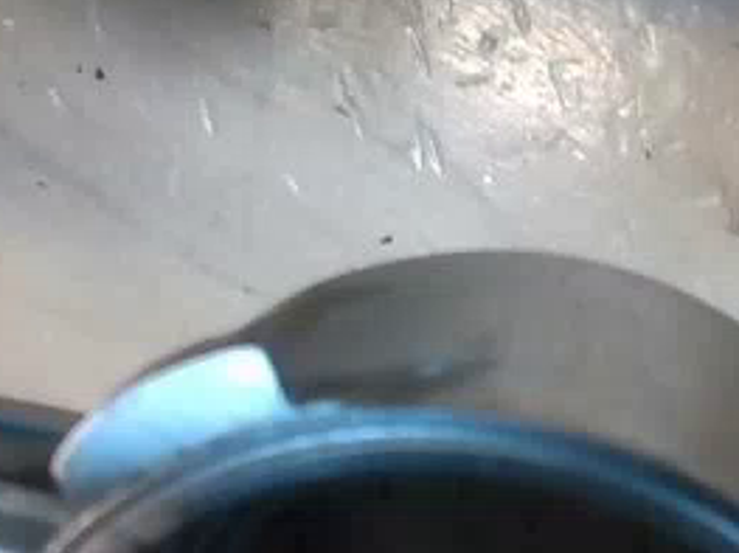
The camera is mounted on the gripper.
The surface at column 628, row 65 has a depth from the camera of 22.9 cm.
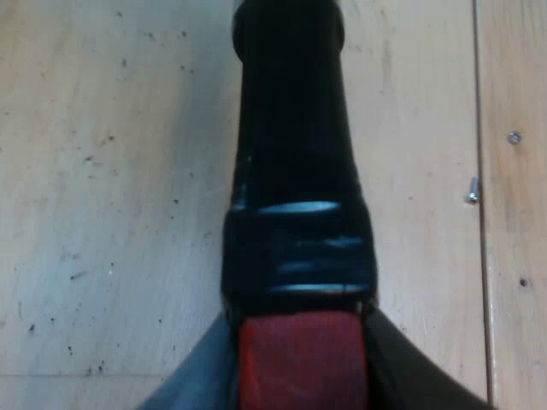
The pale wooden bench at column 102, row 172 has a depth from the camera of 23.5 cm.
